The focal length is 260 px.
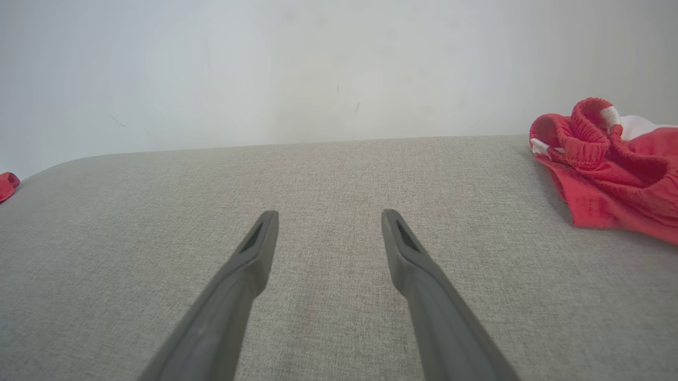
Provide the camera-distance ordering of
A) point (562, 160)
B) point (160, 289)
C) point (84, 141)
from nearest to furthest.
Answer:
1. point (160, 289)
2. point (562, 160)
3. point (84, 141)

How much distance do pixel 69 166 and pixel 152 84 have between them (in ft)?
0.717

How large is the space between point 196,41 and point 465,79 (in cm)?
46.4

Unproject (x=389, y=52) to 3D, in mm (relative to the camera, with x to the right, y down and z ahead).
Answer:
(80, -251, 401)

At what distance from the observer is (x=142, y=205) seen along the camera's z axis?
0.812ft

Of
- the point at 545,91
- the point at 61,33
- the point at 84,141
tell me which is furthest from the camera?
the point at 84,141

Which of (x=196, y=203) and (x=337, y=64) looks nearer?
(x=196, y=203)

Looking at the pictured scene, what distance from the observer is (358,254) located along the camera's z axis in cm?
16.9

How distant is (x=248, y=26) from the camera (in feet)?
1.362

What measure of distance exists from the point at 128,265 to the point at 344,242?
16.0 centimetres

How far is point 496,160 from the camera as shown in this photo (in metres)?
0.246

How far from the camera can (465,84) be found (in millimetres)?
406

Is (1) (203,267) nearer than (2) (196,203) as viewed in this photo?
Yes

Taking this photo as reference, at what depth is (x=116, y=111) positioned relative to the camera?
554 mm

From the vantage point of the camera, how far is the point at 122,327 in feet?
0.483

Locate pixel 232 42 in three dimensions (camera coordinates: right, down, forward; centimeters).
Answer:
(-18.3, -28.9, 43.4)

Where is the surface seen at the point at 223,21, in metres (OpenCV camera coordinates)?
(-0.191, -0.315, 0.418)

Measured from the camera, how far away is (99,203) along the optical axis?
10.41 inches

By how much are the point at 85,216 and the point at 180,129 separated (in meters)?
0.364

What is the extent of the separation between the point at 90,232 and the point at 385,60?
1.437ft

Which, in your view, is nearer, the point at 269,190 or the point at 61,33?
the point at 269,190

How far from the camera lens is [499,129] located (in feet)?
1.415

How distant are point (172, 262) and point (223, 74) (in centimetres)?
41.7
